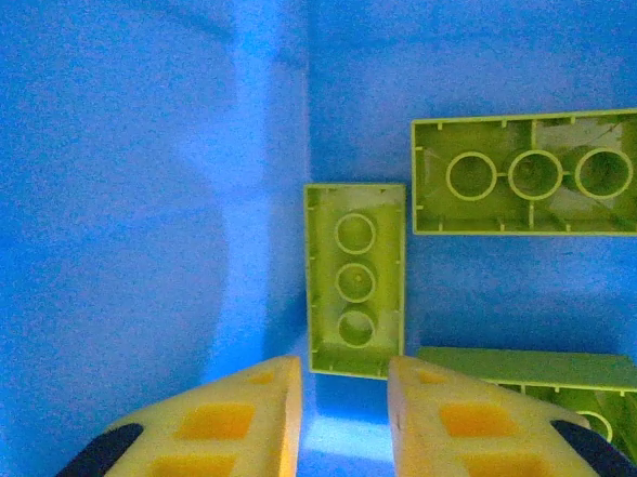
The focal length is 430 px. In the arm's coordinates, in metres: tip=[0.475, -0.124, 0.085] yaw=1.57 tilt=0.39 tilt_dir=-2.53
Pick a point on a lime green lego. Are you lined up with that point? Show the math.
Lime green lego: pixel (355, 279)
Where the gripper would land: (378, 301)
Error right in the image ~ -0.007 m
Error up in the image ~ 0.008 m
Image right, in the arm's axes = (cos(yaw), sin(yaw)) = (cos(1.57), sin(1.57)) = (0.001, 1.000)
Image up, in the arm's axes = (-sin(yaw), cos(yaw)) = (-1.000, 0.001)
Move = error right * image right + error up * image up = -0.007 * (0.001, 1.000) + 0.008 * (-1.000, 0.001) = (-0.008, -0.007) m
New position = tip + move = (0.475, -0.124) + (-0.008, -0.007) = (0.467, -0.131) m
Distance to move = sqrt((-0.008)**2 + (-0.007)**2) = 0.011 m
Lined up (within 0.02 m)? 0.011 < 0.02, so yes
